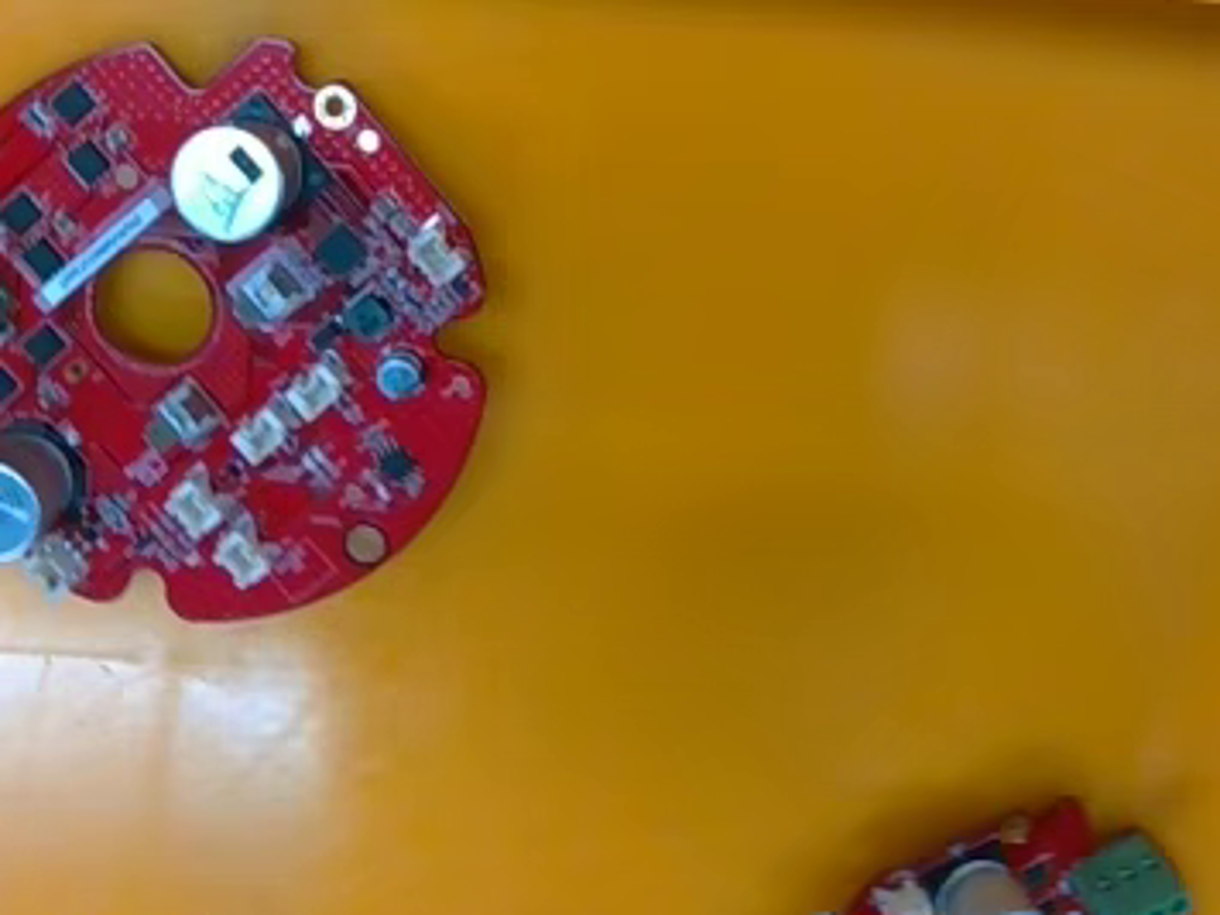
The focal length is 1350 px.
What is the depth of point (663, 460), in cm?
23.3
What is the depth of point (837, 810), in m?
0.264
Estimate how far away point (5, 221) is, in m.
0.207
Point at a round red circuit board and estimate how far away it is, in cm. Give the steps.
Location: (320, 412)
Edge pixels: (3, 108), (384, 558)
Apparent size = √((384 - 3)² + (558 - 108)²) = 590 px
Real size ≈ 9.2 cm
Distance from the camera = focal length · real size / apparent size = 1350 · 9.2 / 590 = 21.1 cm
